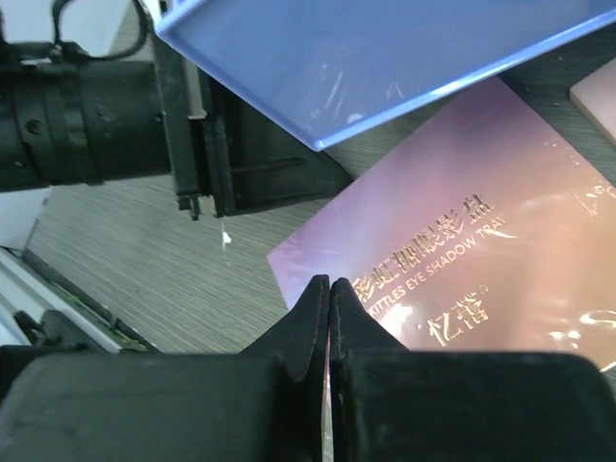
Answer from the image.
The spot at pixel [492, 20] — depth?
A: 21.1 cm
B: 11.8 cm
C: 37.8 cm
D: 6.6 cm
B
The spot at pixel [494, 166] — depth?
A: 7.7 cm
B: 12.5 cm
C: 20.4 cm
C
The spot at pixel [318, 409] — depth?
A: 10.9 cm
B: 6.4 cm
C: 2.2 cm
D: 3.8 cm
B
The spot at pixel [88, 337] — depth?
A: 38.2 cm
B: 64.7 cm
A
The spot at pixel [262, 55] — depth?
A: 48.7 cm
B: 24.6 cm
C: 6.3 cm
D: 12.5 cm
D
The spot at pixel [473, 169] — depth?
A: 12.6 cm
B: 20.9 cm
B
